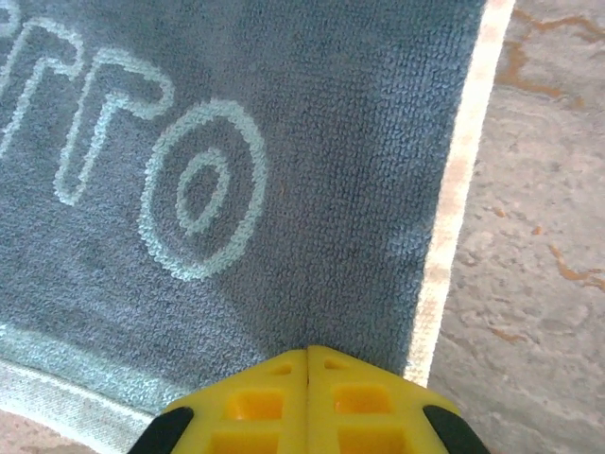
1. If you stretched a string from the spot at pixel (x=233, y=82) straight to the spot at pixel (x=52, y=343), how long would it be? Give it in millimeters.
That's roughly 94 mm.
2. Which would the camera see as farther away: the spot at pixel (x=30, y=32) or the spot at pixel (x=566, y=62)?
My answer is the spot at pixel (x=30, y=32).
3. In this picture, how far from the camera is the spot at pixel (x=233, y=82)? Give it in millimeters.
It's about 104 mm away.
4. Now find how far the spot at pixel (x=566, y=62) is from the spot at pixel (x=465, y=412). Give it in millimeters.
It comes to 87 mm.
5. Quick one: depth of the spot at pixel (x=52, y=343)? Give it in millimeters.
The spot at pixel (x=52, y=343) sits about 110 mm away.
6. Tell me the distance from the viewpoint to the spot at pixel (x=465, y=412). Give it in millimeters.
Looks like 89 mm.
